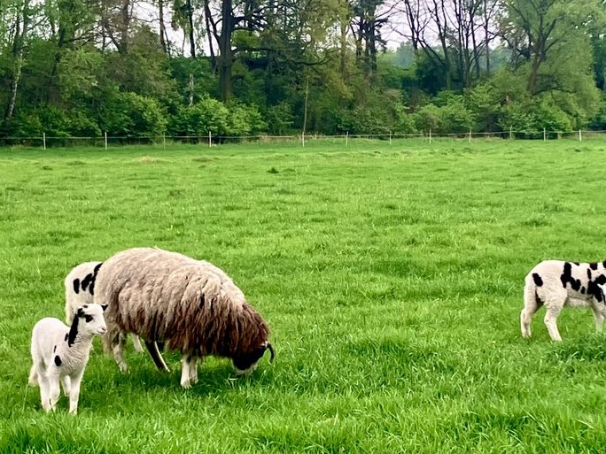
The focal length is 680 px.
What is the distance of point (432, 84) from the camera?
253ft

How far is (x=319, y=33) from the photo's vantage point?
59.1 m

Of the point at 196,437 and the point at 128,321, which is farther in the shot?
the point at 128,321

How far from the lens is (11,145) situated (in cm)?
4567

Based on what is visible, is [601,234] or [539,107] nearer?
[601,234]

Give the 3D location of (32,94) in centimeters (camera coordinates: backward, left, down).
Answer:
(-5096, 1961, -967)

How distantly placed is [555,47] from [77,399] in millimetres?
65555

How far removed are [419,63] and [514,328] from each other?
72.9 m

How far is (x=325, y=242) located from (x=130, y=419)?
28.0ft

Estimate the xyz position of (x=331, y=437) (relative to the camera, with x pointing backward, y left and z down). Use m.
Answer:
(-5.11, -0.22, 1.58)

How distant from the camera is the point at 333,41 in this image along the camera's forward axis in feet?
205

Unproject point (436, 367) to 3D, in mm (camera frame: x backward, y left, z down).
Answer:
(-6819, -1347, 1423)

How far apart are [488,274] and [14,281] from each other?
7.70 m

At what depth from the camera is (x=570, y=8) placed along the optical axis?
58884mm

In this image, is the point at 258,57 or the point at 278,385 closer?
the point at 278,385

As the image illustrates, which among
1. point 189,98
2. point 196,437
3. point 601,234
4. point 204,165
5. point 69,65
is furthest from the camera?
point 189,98

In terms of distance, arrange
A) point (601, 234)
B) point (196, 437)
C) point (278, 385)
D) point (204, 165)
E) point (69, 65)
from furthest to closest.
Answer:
1. point (69, 65)
2. point (204, 165)
3. point (601, 234)
4. point (278, 385)
5. point (196, 437)

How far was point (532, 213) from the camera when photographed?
54.5ft

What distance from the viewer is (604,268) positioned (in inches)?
312

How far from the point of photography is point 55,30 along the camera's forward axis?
50.8 metres

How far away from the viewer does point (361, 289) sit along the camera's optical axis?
34.3 feet

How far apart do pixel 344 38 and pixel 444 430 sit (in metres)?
61.5

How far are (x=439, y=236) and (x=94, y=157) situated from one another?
2995 cm
